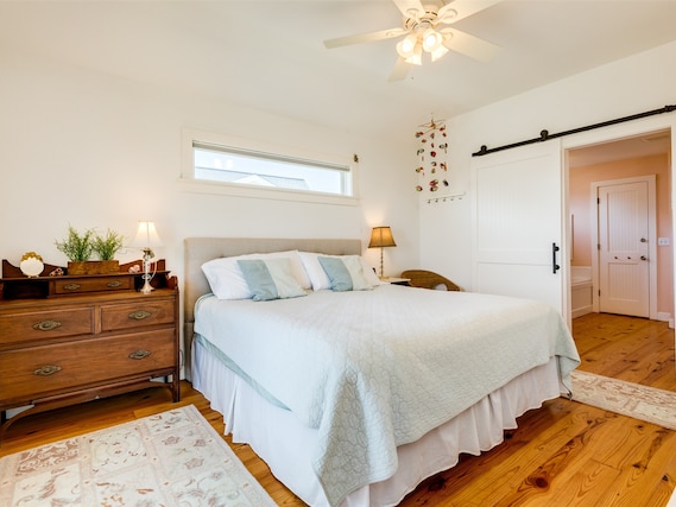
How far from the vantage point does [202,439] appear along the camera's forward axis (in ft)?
6.58

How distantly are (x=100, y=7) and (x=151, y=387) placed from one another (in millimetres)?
2571

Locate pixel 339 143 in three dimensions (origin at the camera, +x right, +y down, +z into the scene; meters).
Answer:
(0.01, -1.27, 4.02)

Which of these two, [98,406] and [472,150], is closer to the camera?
[98,406]

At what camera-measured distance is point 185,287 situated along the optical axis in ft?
9.58

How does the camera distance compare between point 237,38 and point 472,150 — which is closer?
point 237,38

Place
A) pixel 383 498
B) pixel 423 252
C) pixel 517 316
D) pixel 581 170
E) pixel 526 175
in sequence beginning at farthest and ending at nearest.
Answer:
pixel 581 170 → pixel 423 252 → pixel 526 175 → pixel 517 316 → pixel 383 498

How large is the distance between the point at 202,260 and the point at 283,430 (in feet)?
6.00

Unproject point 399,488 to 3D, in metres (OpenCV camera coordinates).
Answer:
(0.25, 0.97, 1.45)

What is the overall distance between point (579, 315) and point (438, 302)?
4398mm

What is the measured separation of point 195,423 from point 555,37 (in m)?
3.76

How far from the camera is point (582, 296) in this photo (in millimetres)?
5508

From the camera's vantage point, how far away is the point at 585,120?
10.7 feet

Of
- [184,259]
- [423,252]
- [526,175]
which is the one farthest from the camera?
[423,252]

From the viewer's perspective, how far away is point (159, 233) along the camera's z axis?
2.90 meters

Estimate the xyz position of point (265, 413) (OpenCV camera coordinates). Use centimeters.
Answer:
(-36, 80, 174)

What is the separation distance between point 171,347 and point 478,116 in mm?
3943

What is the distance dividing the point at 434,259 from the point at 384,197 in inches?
41.9

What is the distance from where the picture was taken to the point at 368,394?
1.28 metres

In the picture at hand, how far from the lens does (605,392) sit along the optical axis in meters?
2.60

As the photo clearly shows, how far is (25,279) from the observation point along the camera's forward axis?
2.17m

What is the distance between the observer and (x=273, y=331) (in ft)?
5.59
